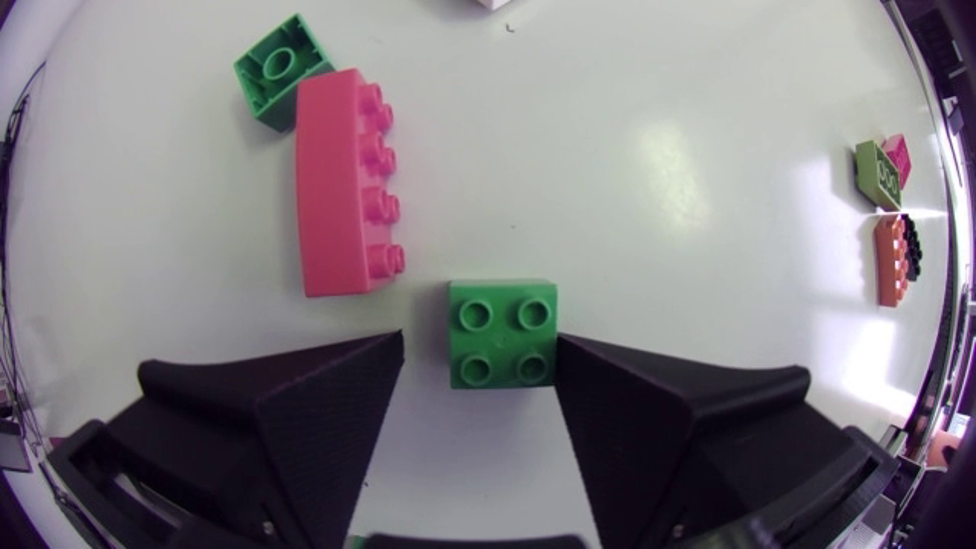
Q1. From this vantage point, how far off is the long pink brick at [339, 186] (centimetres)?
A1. 8.4cm

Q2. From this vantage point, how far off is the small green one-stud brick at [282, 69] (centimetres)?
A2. 10.2cm

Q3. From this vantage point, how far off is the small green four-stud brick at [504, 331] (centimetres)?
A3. 10.6cm

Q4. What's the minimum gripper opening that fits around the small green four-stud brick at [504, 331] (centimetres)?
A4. 3.4cm

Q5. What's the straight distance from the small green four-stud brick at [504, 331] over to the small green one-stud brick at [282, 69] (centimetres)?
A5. 12.2cm

